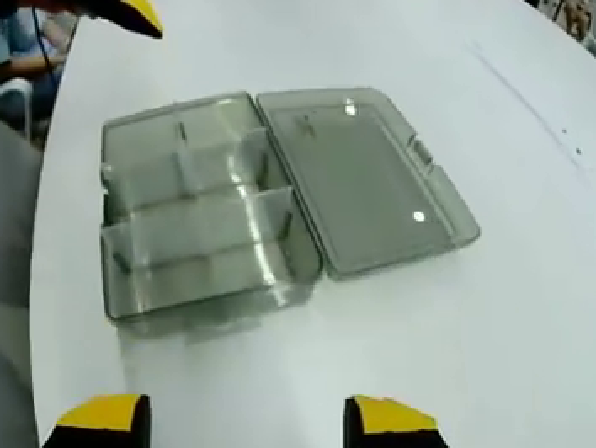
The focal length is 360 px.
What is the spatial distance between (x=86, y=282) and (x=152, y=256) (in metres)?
0.05

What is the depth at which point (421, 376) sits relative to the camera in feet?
0.64

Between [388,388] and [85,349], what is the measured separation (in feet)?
0.61

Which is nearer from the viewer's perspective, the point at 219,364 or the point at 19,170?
the point at 219,364

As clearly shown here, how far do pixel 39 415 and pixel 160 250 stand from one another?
137mm

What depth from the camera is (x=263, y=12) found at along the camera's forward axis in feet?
1.48

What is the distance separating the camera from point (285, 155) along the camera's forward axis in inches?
8.92

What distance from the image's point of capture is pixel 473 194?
11.07 inches

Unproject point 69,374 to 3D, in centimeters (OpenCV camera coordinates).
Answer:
(-13.8, 9.3, 17.2)

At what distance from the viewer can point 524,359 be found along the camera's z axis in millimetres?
203

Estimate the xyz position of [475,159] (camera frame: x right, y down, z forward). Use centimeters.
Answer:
(17.1, -6.2, 30.7)

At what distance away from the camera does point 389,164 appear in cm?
26.0

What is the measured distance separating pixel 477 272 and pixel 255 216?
16.6 cm

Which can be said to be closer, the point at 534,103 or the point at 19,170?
the point at 19,170

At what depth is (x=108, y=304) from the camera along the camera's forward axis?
156 millimetres

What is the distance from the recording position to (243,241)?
0.768 feet

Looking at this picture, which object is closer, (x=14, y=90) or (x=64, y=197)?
(x=64, y=197)

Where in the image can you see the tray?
(197, 234)
